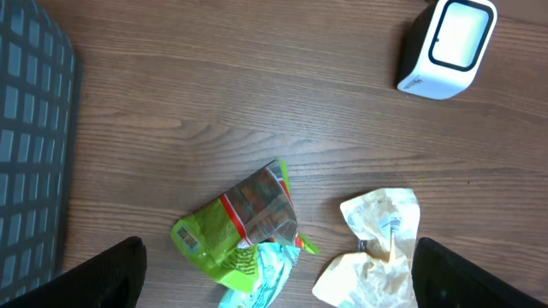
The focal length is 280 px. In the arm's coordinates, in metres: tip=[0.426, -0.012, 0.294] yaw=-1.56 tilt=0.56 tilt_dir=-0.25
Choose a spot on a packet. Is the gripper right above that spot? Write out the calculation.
Packet: at (276, 256)
Going straight down, the gripper lands at: (240, 198)
Error right in the picture ≈ 0.045 m
Error up in the picture ≈ -0.069 m
Picture right, in the arm's axes = (cos(yaw), sin(yaw)) = (cos(-1.56), sin(-1.56)) = (0.011, -1.000)
Picture up, in the arm's axes = (-sin(yaw), cos(yaw)) = (1.000, 0.011)
Move = error right * picture right + error up * picture up = 0.045 * (0.011, -1.000) + (-0.069) * (1.000, 0.011) = (-0.069, -0.046) m
New position = tip + move = (0.426, -0.012) + (-0.069, -0.046) = (0.357, -0.058) m
Length of the move = sqrt((-0.069)^2 + (-0.046)^2) = 0.083 m
Lined up (within 0.02 m)? 0.083 >= 0.02, so no
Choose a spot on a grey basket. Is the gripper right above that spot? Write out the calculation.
Grey basket: at (40, 68)
Going straight down, the gripper lands at: (240, 198)
Error right in the picture ≈ -0.204 m
Error up in the picture ≈ 0.131 m
Picture right, in the arm's axes = (cos(yaw), sin(yaw)) = (cos(-1.56), sin(-1.56)) = (0.011, -1.000)
Picture up, in the arm's axes = (-sin(yaw), cos(yaw)) = (1.000, 0.011)
Move = error right * picture right + error up * picture up = -0.204 * (0.011, -1.000) + 0.131 * (1.000, 0.011) = (0.129, 0.205) m
New position = tip + move = (0.426, -0.012) + (0.129, 0.205) = (0.555, 0.193) m
Length of the move = sqrt(0.129^2 + 0.205^2) = 0.242 m
Lined up (within 0.02 m)? 0.242 >= 0.02, so no
